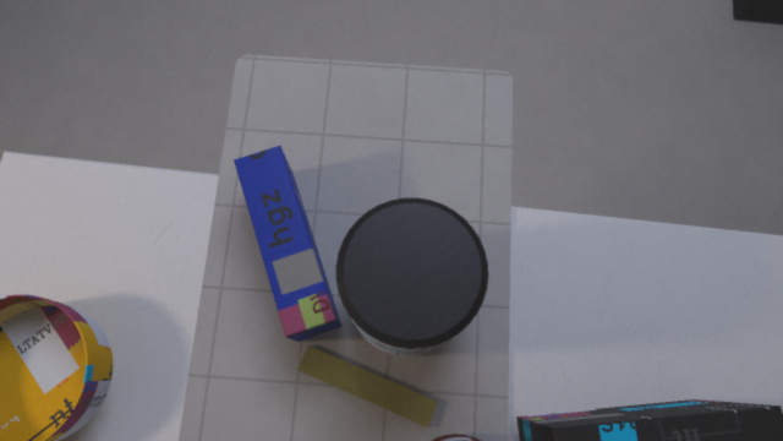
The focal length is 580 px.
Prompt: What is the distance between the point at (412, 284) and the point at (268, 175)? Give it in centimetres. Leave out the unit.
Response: 13

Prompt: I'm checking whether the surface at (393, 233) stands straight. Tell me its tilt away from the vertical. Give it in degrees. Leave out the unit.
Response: 90

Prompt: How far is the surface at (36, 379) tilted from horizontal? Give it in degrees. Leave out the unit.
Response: 0

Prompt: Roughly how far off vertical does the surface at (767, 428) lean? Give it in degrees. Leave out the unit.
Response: 90

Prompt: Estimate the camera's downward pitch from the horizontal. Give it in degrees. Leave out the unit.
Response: 75

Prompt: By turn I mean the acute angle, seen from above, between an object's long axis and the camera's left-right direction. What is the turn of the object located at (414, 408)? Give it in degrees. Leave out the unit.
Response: 23

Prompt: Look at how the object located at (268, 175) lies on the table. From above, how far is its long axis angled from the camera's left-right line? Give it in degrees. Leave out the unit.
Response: 71

